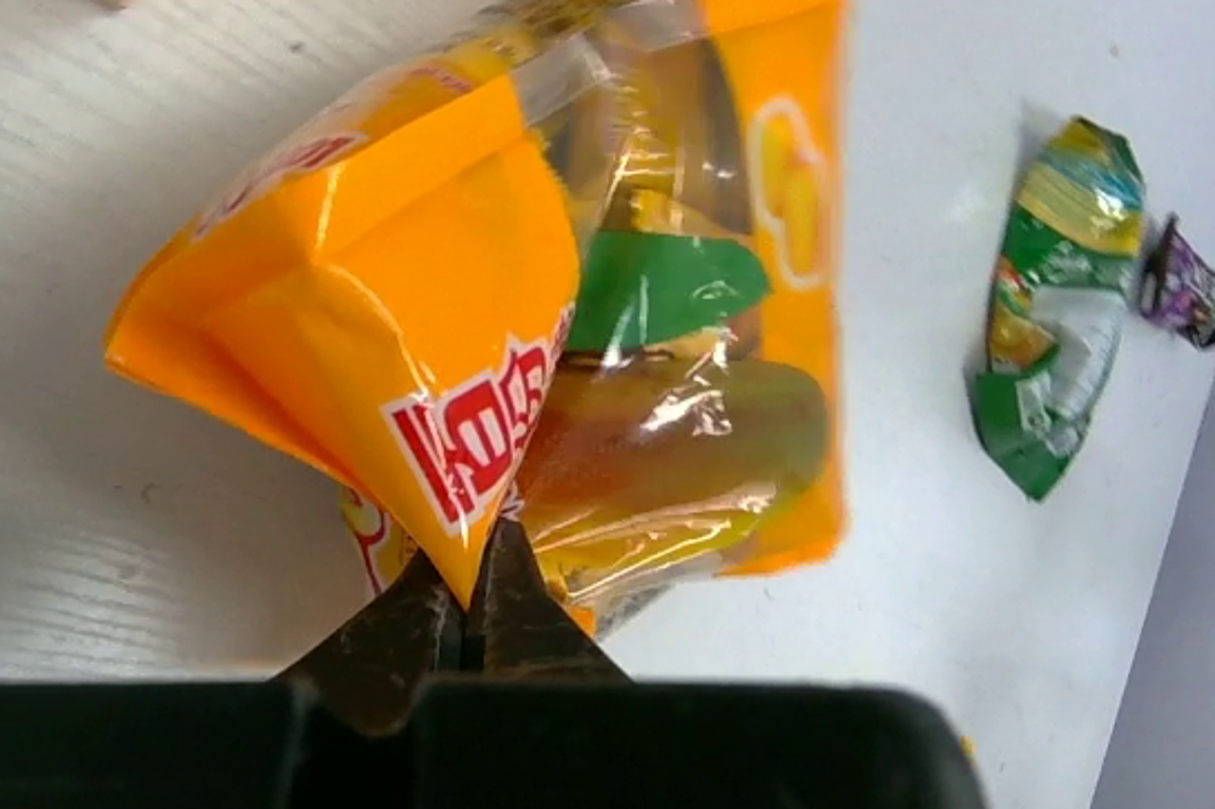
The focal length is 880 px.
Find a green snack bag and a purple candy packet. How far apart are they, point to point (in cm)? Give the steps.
Green snack bag: pixel (1064, 270), depth ≈ 39.2 cm
Purple candy packet: pixel (1184, 297), depth ≈ 53.7 cm
Difference in the image plane ≈ 16.8 cm
Depth difference = 53.7 - 39.2 = 14.5 cm
Distance = √(difference in the image plane² + depth difference²) = √(16.8² + 14.5²) = 22.2 cm
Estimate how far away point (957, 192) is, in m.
0.362
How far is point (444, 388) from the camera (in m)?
0.101
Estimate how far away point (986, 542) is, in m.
0.448
